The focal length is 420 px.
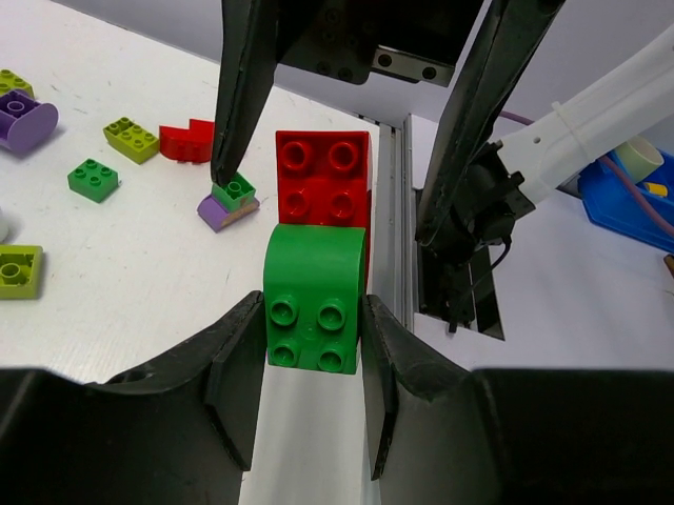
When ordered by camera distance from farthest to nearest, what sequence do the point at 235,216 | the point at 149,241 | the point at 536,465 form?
the point at 235,216
the point at 149,241
the point at 536,465

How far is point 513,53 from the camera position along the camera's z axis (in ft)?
0.406

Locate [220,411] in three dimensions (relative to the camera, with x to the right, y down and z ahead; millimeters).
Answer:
(-22, 32, 85)

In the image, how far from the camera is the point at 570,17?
0.582m

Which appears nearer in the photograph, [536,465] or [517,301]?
[536,465]

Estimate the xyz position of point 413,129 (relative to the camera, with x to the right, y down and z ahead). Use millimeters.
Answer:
(139, -208, 679)

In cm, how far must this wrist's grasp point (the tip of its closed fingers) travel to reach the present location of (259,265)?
29.2

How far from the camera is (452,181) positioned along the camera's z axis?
134 mm

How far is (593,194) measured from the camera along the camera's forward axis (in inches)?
28.74

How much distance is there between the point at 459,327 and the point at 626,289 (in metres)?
0.361

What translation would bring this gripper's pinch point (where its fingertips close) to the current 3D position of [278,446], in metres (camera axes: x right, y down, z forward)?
(-0.036, 0.141, 0.191)

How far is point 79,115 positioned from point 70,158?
0.069 metres

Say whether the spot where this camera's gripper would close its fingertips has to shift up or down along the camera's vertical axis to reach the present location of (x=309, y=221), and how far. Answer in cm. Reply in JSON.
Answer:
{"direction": "up", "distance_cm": 2.9}

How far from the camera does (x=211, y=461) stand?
0.261 feet

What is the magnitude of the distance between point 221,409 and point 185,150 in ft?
1.408

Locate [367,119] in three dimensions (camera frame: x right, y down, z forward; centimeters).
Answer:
(6.4, -23.2, 70.0)

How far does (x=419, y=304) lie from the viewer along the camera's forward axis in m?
0.475

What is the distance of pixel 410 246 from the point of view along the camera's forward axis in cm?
52.0

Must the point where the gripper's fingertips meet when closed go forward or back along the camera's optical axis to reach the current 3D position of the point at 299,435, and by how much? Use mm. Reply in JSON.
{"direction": "forward", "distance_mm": 202}

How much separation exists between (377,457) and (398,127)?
2.262 ft

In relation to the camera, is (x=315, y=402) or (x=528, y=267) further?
(x=528, y=267)

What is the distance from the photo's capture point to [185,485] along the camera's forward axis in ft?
0.236

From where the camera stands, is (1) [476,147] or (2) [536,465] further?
(1) [476,147]

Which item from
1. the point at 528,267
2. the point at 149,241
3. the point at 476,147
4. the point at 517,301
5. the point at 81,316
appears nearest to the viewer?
the point at 476,147

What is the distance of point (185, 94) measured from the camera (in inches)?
21.43

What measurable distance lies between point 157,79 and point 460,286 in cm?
47.4

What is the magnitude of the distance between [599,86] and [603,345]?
0.358m
